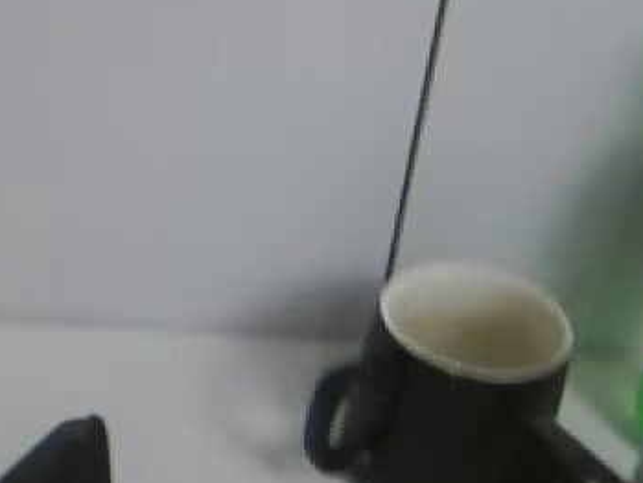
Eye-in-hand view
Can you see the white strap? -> nope
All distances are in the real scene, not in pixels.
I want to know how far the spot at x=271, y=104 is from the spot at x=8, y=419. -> approx 18.4 centimeters
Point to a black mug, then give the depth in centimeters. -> x=452, y=393, 34.5 centimeters
